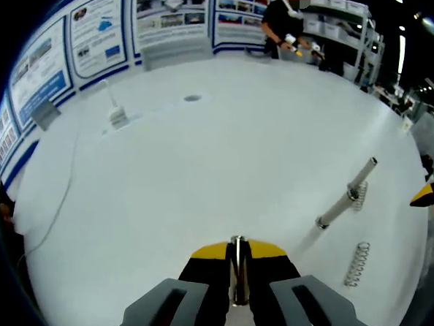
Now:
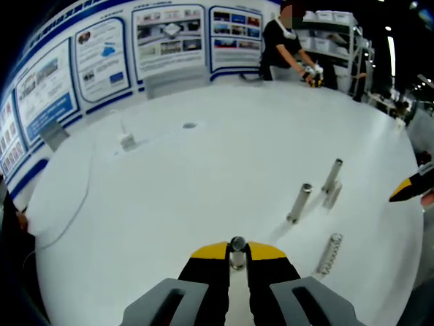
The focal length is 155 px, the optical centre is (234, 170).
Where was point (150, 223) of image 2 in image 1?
[144, 227]
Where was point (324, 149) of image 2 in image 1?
[343, 140]
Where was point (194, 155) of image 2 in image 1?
[198, 134]
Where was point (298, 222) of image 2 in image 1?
[325, 228]
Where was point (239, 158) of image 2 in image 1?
[254, 142]
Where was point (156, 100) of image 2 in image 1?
[154, 72]
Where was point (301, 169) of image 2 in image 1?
[324, 161]
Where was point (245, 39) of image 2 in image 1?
[252, 16]
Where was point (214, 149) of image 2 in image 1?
[222, 128]
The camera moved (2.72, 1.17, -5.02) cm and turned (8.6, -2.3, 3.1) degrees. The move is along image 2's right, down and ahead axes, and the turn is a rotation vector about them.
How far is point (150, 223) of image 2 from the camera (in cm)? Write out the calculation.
Match in image 1: (144, 227)
Lens distortion: too large to triangulate
Depth ≈ 17.2 cm
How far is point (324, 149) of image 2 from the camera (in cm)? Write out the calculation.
Match in image 1: (343, 140)
Lens distortion: too large to triangulate
Depth ≈ 30.1 cm
